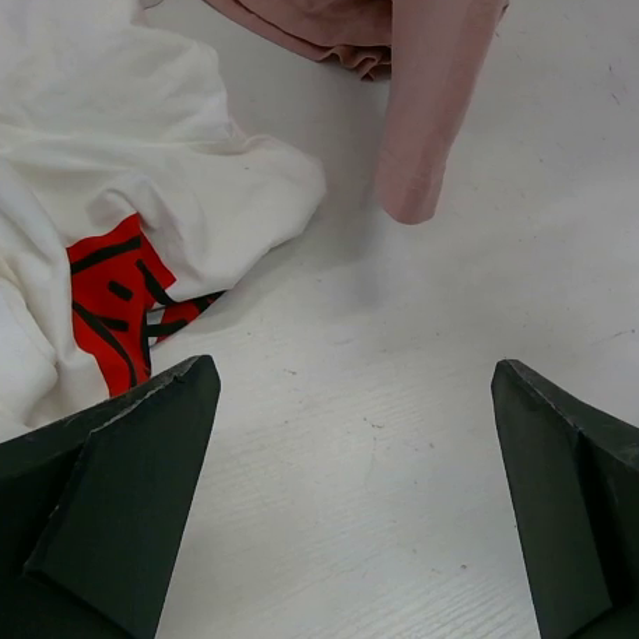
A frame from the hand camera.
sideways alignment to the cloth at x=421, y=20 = 3.0 centimeters right
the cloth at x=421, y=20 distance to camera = 28.8 centimeters
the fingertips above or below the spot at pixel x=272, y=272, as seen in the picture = below
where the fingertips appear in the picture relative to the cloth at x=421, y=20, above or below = below
